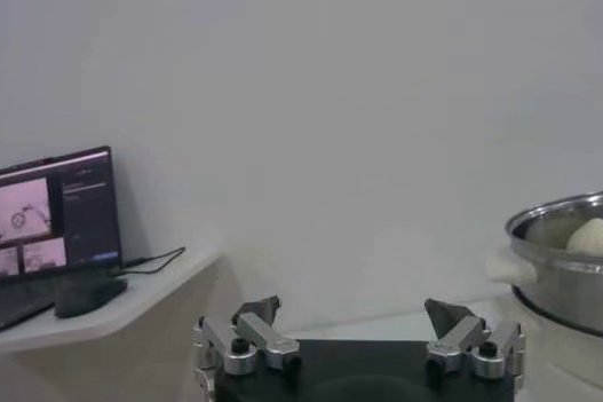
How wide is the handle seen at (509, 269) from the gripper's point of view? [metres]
I'd say 0.045 metres.

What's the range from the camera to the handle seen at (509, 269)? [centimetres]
It's about 38.5 centimetres away.

